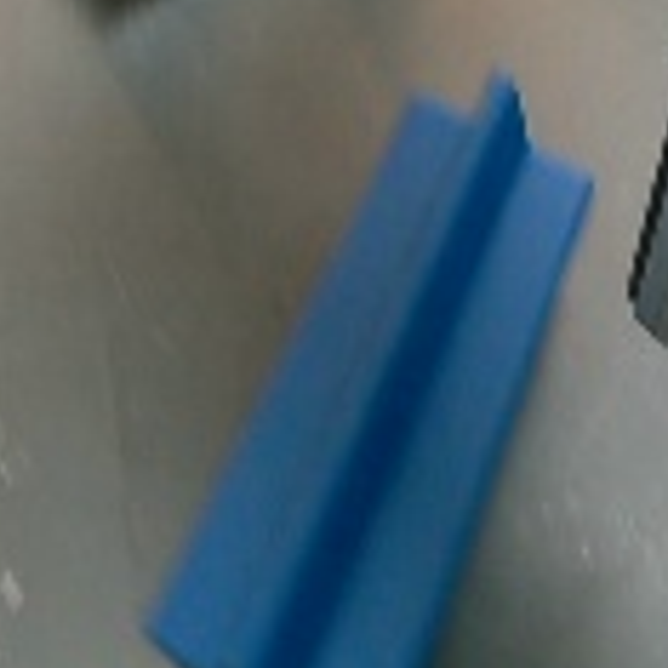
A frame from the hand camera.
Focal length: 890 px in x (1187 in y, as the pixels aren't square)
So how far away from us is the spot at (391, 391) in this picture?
That's 15.4 centimetres.

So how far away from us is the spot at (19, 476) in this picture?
That's 19.4 centimetres.

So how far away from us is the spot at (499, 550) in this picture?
That's 17.9 centimetres.

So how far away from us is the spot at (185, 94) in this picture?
That's 23.6 centimetres.

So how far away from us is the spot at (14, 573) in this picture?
That's 18.6 centimetres.

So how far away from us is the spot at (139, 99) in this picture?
That's 23.6 centimetres.

